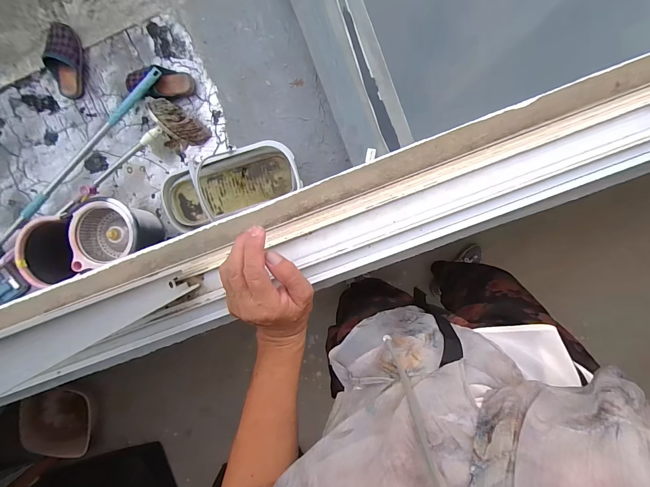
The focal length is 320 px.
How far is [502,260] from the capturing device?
1423mm

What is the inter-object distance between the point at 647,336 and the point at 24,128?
2.623 meters

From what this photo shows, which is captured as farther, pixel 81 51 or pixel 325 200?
pixel 81 51

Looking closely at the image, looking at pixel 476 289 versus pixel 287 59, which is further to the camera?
pixel 287 59

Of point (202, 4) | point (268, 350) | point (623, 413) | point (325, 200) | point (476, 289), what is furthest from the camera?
point (202, 4)

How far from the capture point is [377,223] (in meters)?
0.387

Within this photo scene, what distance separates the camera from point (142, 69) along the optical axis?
123.4 cm

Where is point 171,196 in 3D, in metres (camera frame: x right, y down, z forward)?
(-0.587, -0.179, 1.216)

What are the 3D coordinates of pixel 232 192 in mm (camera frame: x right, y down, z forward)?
(-367, -200, 1260)

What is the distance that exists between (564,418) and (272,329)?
10.46 inches

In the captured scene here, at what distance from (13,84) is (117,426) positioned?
56.51 inches

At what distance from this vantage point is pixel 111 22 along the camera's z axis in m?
1.232

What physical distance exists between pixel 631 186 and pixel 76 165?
83.36 inches

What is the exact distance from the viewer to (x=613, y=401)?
0.200 metres

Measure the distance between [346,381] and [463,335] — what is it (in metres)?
0.141

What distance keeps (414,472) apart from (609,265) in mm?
1568

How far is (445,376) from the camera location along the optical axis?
25.7 cm

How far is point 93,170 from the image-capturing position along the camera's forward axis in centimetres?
125.2

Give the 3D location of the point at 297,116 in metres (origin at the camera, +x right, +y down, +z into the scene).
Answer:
(-0.106, -0.494, 1.241)

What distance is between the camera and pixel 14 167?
4.075 ft

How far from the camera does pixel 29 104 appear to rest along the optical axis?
49.49 inches

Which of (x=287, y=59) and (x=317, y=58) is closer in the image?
(x=317, y=58)

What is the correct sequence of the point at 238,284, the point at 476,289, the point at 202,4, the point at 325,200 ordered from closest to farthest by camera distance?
the point at 238,284 < the point at 325,200 < the point at 476,289 < the point at 202,4
